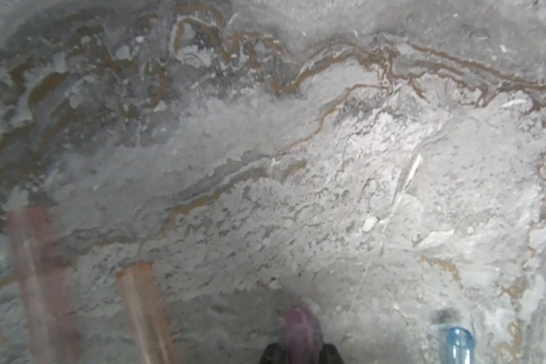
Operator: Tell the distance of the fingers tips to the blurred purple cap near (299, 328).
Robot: approx. 0.011 metres
